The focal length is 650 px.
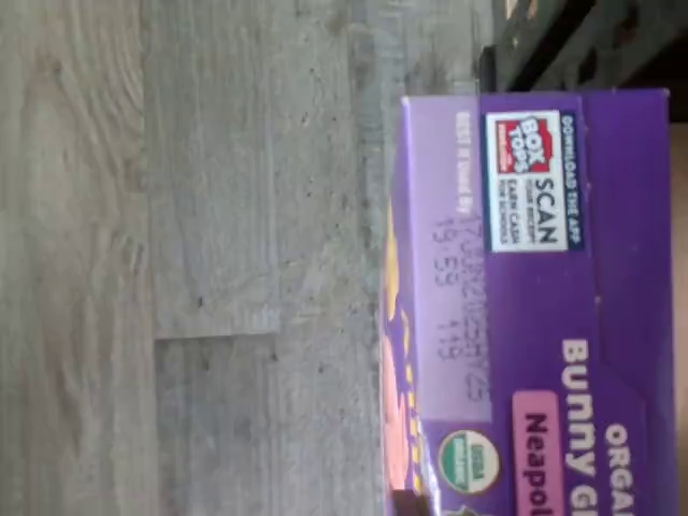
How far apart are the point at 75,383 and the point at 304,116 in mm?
237

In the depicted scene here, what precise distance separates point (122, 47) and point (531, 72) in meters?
0.280

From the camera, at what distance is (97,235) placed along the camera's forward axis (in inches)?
17.44

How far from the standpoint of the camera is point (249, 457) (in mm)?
433

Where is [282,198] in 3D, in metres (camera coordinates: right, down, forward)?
(-0.049, -0.049, 0.443)

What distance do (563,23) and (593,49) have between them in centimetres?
5.0

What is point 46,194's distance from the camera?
1.460ft

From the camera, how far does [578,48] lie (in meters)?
0.249

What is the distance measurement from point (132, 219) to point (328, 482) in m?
0.220

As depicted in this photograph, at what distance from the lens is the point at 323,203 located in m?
0.442

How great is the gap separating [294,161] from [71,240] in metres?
0.160

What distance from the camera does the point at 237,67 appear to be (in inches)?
17.63

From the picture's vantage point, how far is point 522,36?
1.108 feet

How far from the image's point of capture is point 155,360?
1.435ft

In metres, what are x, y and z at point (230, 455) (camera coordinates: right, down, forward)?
(-0.082, 0.123, 0.433)

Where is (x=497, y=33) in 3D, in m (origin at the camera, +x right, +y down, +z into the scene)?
(0.099, -0.162, 0.448)

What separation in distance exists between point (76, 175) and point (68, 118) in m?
0.040

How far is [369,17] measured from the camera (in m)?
0.449
